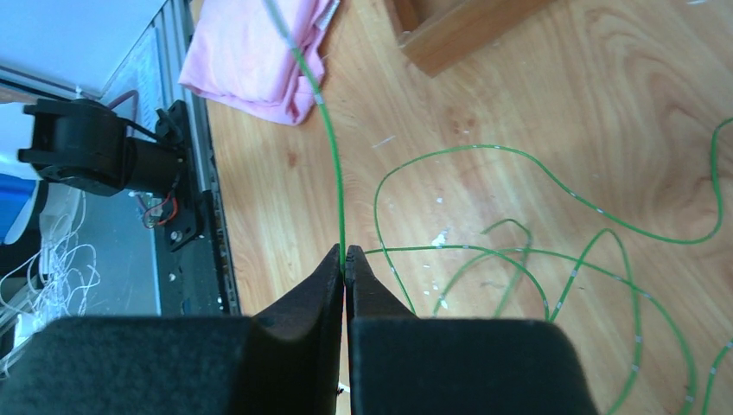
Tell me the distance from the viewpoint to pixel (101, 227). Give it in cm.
~61.0 centimeters
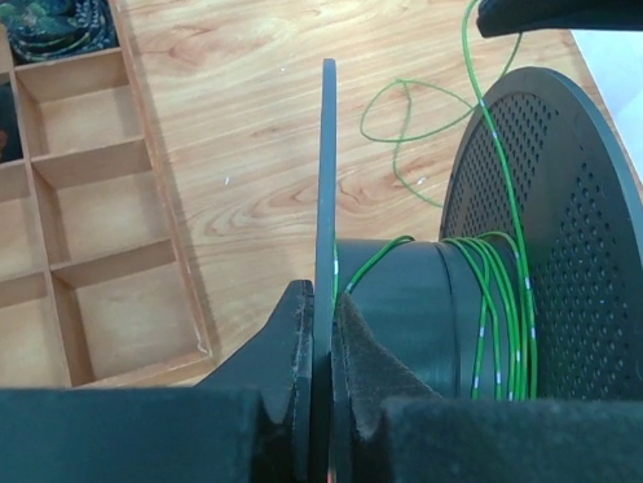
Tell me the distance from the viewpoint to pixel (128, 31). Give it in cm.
~50.6 centimeters
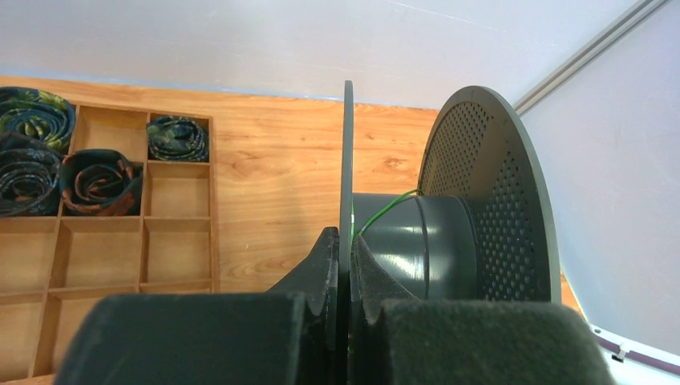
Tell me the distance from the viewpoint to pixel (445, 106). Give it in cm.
~20.4 centimeters
